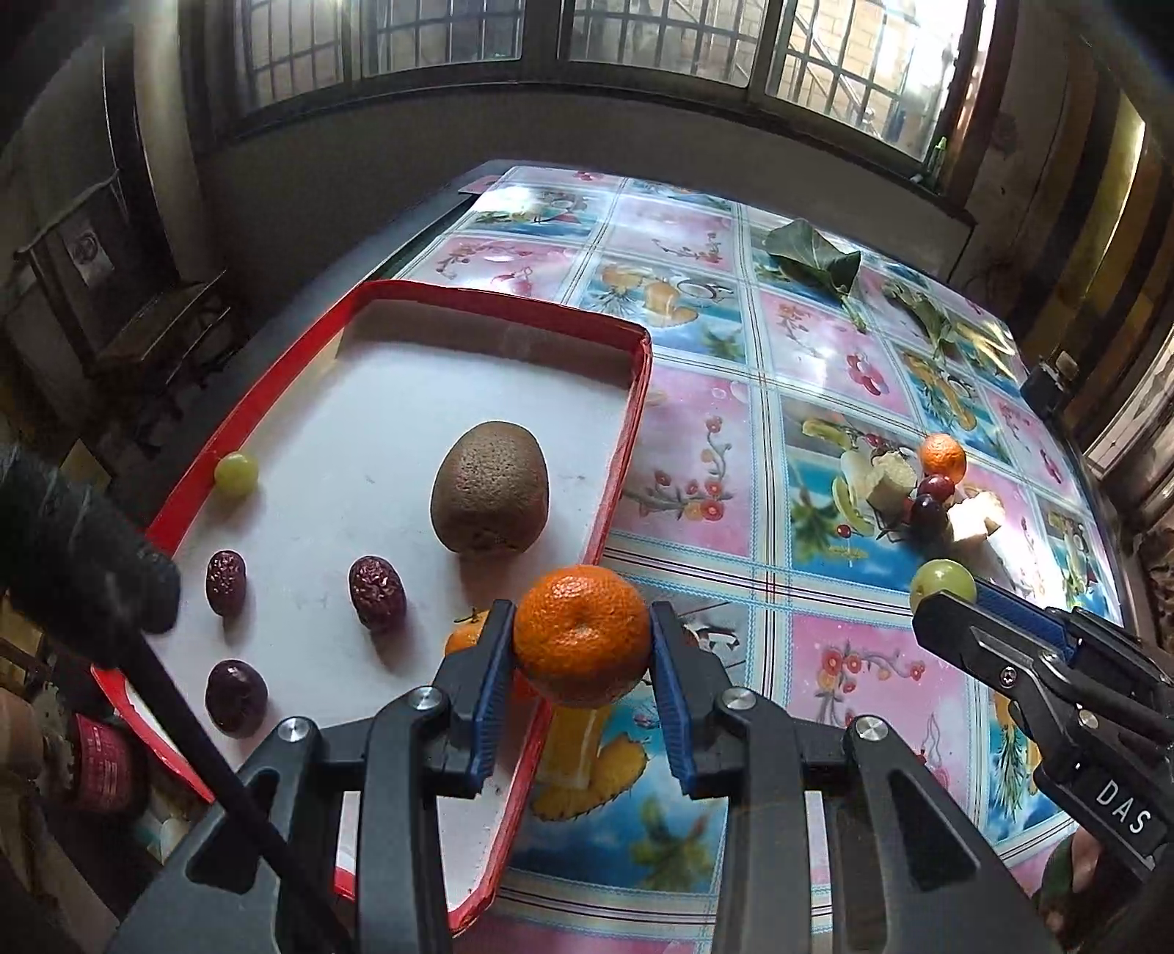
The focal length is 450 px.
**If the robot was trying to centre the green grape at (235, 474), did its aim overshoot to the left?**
no

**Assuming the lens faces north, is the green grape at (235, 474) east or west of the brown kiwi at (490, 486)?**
west

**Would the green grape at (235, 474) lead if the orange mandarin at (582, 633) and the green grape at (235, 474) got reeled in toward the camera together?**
no

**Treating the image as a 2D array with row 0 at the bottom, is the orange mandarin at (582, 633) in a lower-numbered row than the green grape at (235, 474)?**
yes

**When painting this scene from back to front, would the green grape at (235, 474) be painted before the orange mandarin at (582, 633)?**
yes

